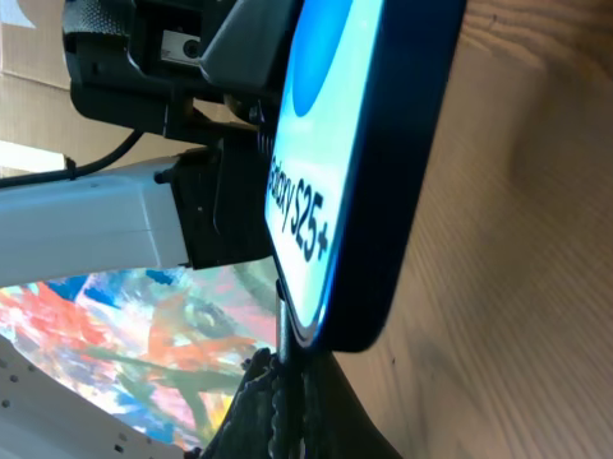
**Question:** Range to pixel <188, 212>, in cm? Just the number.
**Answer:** 21.1

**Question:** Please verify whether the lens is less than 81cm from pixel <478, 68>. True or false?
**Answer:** True

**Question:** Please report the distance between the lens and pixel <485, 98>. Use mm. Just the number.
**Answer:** 329

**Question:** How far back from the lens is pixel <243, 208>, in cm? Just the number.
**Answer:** 21.1

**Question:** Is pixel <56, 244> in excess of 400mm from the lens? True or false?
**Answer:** False

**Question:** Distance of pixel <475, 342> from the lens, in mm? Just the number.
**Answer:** 273

